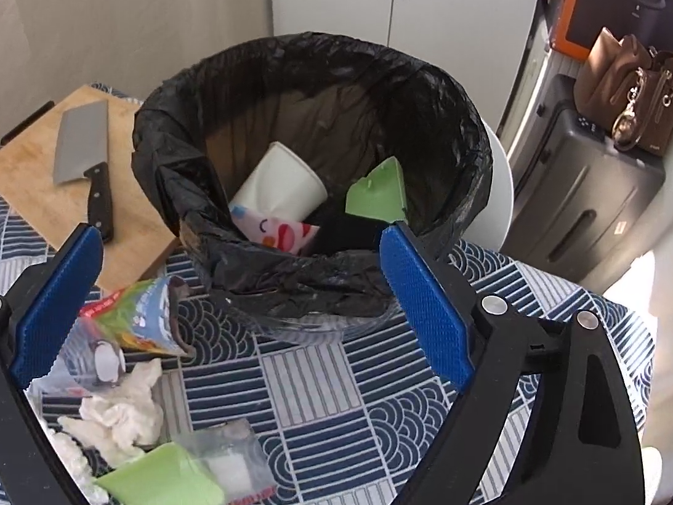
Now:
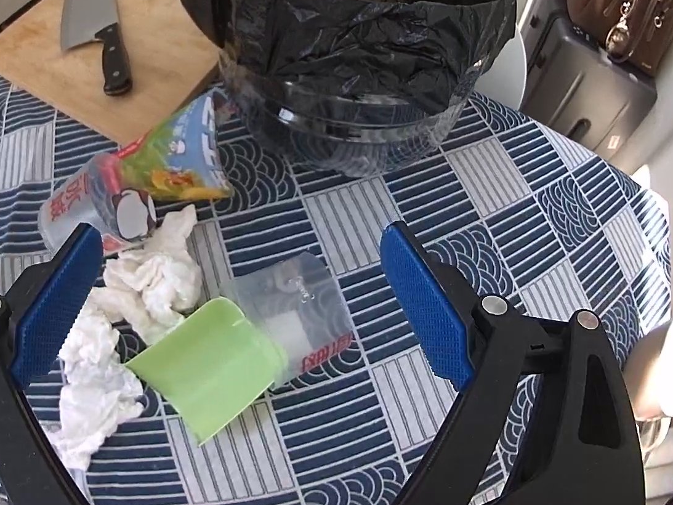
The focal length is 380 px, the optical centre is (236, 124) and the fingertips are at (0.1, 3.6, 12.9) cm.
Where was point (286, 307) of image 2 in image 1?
[234, 450]
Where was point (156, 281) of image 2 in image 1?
[122, 421]
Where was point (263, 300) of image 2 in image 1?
[214, 443]
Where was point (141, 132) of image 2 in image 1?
[118, 285]
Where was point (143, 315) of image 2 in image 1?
[110, 445]
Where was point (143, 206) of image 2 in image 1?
[115, 356]
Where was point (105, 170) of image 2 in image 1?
[84, 320]
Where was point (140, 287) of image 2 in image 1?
[109, 424]
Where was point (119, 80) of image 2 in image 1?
[100, 232]
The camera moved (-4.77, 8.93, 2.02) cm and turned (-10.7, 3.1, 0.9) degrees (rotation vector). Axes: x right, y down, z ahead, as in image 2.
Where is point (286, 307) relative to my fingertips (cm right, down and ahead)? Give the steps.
Match in image 1: (234, 450)
Lens distortion: too large to triangulate
Depth by eye ≈ 19.0 cm
Right of the camera ≈ 2.8 cm
Down from the camera ≈ 10.1 cm
Offset = (right, down, depth) - fingertips = (2.8, 10.1, 19.0) - (0.1, 3.6, 12.9) = (2.7, 6.5, 6.1) cm
Between the fingers? no
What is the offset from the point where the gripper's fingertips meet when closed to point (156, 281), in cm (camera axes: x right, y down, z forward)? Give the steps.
Match in image 1: (122, 421)
Lens distortion: too large to triangulate
Depth by eye ≈ 24.0 cm
Right of the camera ≈ -5.4 cm
Down from the camera ≈ 10.8 cm
Offset = (right, down, depth) - fingertips = (-5.4, 10.8, 24.0) - (0.1, 3.6, 12.9) = (-5.5, 7.2, 11.1) cm
Between the fingers? no
